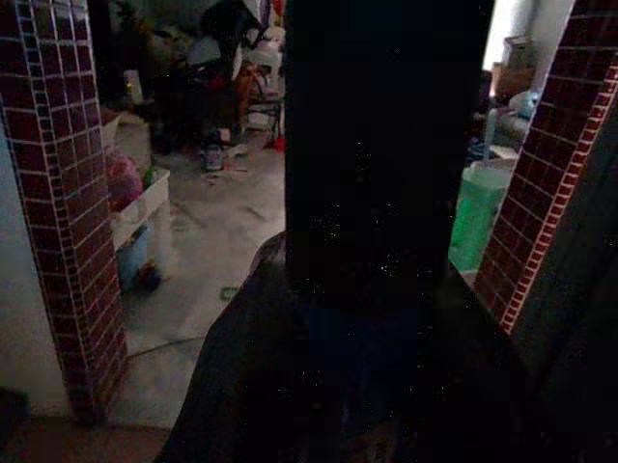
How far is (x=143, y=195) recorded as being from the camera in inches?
42.66

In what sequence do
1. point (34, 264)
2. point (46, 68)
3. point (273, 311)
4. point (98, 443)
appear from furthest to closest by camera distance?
point (98, 443)
point (34, 264)
point (46, 68)
point (273, 311)

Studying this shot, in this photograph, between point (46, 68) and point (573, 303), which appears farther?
point (573, 303)

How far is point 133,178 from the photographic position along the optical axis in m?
1.03

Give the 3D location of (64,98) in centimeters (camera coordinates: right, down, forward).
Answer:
(-38.7, -20.5, 62.5)

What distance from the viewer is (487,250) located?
0.88m

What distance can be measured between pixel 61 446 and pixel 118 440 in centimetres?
11.1

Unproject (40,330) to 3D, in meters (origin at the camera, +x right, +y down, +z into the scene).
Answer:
(-0.525, 0.201, 0.773)

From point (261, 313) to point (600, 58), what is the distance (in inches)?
30.28

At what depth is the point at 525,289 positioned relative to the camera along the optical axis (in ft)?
2.45

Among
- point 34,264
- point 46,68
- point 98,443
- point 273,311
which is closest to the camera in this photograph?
point 273,311

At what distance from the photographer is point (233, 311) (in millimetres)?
69

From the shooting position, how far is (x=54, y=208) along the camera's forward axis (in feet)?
2.11

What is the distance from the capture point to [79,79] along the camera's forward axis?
0.66m

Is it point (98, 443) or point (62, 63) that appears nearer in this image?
point (62, 63)

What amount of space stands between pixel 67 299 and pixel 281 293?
2.645 feet

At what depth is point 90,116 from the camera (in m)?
0.71

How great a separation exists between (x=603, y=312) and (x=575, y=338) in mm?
75

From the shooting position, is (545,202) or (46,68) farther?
(545,202)

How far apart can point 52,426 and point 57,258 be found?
450 mm

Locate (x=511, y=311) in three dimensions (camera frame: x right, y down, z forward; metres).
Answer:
(0.401, 0.165, 0.778)

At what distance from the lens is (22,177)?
623 mm

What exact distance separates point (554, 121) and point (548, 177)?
4.05 inches
